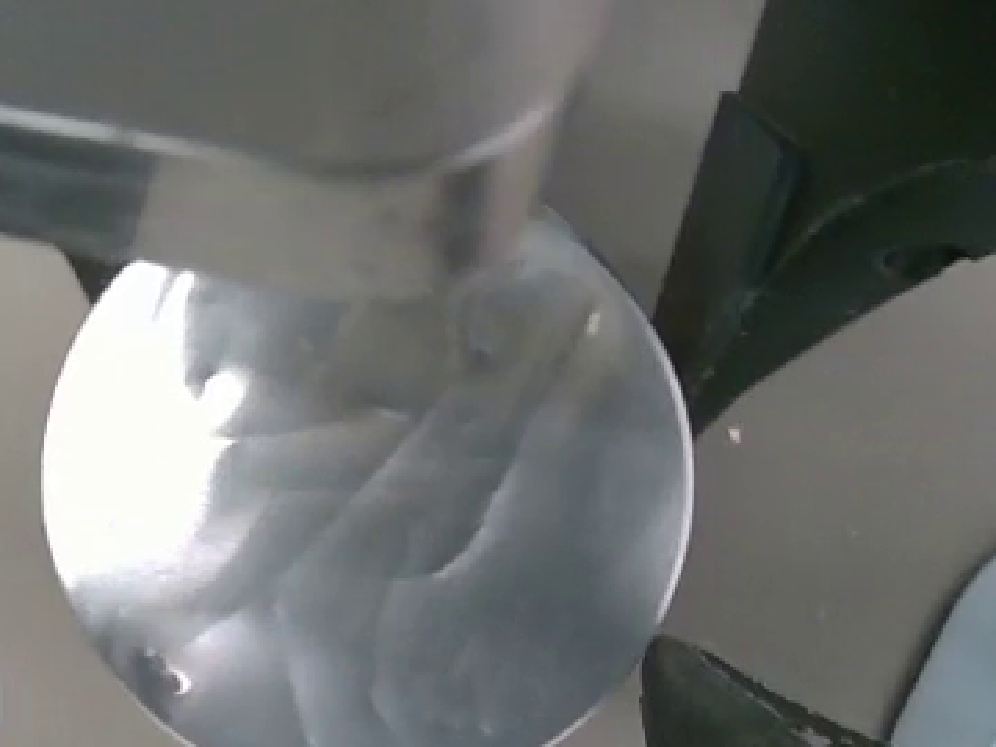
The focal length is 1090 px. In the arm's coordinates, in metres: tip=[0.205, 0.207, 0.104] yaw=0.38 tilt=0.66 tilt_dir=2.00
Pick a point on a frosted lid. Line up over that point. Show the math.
Frosted lid: at (372, 565)
Going straight down, the gripper lands at: (316, 665)
Offset right in the picture ≈ 0.007 m
Offset up in the picture ≈ 0.015 m
Picture right, in the arm's axes = (cos(yaw), sin(yaw)) = (cos(0.38), sin(0.38)) = (0.929, 0.371)
Picture up, in the arm's axes = (-sin(yaw), cos(yaw)) = (-0.371, 0.929)
Move = offset right · picture right + offset up · picture up = 0.007 · (0.929, 0.371) + 0.015 · (-0.371, 0.929) = (0.001, 0.017) m
Goal = tip + move = (0.205, 0.207) + (0.001, 0.017) = (0.206, 0.224) m
Length of the move = √(0.001² + 0.017²) = 0.017 m
Lined up before moving (within 0.02 m)? 0.017 < 0.02, so yes
